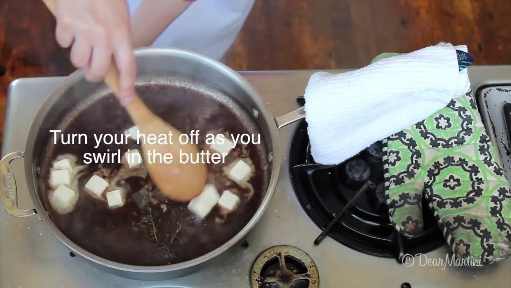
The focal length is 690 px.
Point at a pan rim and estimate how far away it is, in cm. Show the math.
Pixel: (153, 268)
Opposite edges: (28, 184), (279, 145)
Span in pixels = √((279 - 28)² + (184 - 145)²) = 254 px
True span ≈ 28.4 cm
Depth = focal length · true span / span in pixels = 690 · 28.4 / 254 = 77.1 cm
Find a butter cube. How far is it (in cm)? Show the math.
Pixel: (204, 201)
Opposite edges: (194, 213), (215, 188)
Span in pixels = √((215 - 194)² + (213 - 188)²) = 33 px
True span ≈ 4.0 cm
Depth = focal length · true span / span in pixels = 690 · 4.0 / 33 = 83.6 cm
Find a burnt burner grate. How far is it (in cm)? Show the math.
Pixel: (358, 211)
Opposite edges: (290, 153), (425, 253)
Span in pixels = √((425 - 290)² + (253 - 153)²) = 168 px
True span ≈ 20.7 cm
Depth = focal length · true span / span in pixels = 690 · 20.7 / 168 = 85.0 cm
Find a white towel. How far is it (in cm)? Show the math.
Pixel: (379, 100)
Opposite edges: (308, 132), (466, 51)
Span in pixels = √((466 - 308)² + (132 - 51)²) = 178 px
True span ≈ 20.8 cm
Depth = focal length · true span / span in pixels = 690 · 20.8 / 178 = 80.6 cm
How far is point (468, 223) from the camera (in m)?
0.78
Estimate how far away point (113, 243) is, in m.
0.81
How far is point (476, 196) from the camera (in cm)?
80.0
